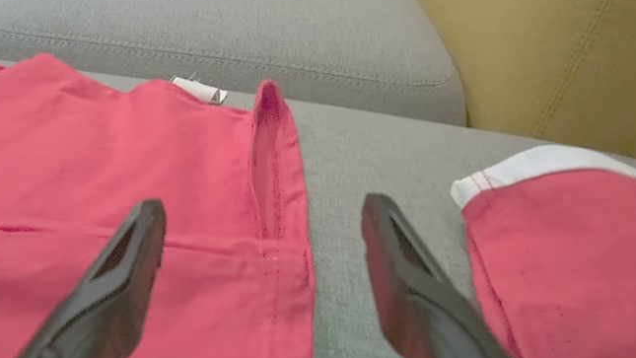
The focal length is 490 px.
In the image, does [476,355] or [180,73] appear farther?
[180,73]

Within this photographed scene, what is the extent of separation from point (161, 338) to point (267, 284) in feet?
0.128

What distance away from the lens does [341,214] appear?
224mm

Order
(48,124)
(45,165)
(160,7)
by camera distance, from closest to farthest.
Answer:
1. (45,165)
2. (48,124)
3. (160,7)

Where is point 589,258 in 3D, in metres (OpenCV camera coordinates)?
(0.097, 0.029, 0.187)

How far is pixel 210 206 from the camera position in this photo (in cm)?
20.5

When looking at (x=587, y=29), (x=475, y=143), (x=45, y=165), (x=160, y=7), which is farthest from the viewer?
(x=160, y=7)

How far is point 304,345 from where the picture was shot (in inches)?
5.89

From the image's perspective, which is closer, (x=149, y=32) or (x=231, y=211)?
(x=231, y=211)

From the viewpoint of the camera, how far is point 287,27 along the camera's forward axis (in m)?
0.497

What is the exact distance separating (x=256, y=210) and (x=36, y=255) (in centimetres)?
8.7

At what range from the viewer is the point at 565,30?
44.5cm

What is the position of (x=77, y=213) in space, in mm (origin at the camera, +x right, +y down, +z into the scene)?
(-95, 14, 182)

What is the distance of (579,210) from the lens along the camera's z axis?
200 mm

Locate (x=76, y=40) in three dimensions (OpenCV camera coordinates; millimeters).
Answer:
(-231, -133, 440)

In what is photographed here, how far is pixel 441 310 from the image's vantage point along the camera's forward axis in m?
0.081

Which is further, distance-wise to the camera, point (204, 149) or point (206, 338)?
point (204, 149)

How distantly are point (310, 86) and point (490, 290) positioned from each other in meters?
0.321

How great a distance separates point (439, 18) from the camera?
0.698 meters

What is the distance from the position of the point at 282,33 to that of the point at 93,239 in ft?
1.216

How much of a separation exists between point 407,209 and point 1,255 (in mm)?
173

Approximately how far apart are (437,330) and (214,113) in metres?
0.220

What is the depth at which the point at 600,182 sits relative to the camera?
0.674ft
